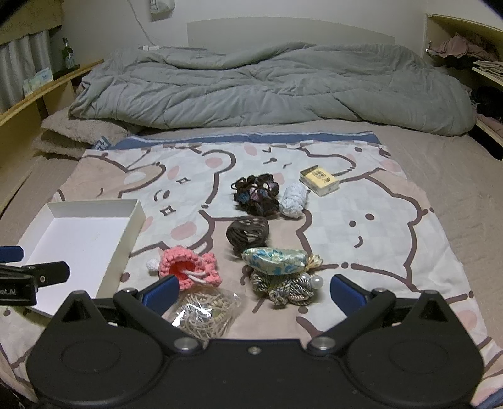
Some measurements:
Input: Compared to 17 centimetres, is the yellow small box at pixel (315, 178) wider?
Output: no
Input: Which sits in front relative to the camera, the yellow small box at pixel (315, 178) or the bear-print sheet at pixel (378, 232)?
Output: the bear-print sheet
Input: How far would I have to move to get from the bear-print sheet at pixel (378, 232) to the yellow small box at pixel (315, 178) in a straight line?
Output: 17 centimetres
